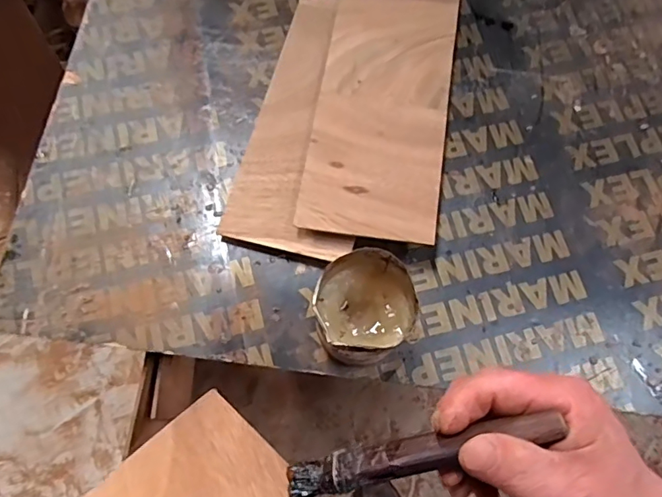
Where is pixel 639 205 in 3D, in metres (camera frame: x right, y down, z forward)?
(0.337, -0.046, 0.536)

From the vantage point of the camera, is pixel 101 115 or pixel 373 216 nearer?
pixel 373 216

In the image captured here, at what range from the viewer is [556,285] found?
1.680ft

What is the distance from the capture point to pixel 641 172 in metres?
0.55

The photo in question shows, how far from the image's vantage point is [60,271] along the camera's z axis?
513mm

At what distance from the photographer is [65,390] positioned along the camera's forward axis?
1213 mm

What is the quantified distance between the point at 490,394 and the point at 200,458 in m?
0.20

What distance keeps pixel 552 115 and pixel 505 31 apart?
12.2cm

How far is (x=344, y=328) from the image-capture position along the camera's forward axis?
17.75 inches

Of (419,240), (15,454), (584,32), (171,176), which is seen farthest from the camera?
(15,454)

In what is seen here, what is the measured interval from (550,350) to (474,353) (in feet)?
0.26

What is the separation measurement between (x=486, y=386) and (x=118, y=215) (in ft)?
1.43

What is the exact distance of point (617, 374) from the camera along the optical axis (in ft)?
1.58

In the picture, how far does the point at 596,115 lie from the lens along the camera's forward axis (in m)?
0.57

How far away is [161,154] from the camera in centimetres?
55.8

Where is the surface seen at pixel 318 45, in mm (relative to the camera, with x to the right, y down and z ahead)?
(-14, -230, 577)

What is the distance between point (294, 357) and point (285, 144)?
0.23m

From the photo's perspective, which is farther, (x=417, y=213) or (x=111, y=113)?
(x=111, y=113)

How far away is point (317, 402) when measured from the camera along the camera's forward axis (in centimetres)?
120.5

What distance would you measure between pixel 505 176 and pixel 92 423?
1.11m

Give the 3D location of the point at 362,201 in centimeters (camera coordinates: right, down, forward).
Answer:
(3.2, -4.7, 50.5)

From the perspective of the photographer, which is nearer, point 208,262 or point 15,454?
point 208,262

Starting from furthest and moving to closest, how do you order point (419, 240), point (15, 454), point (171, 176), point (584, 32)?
point (15, 454)
point (584, 32)
point (171, 176)
point (419, 240)
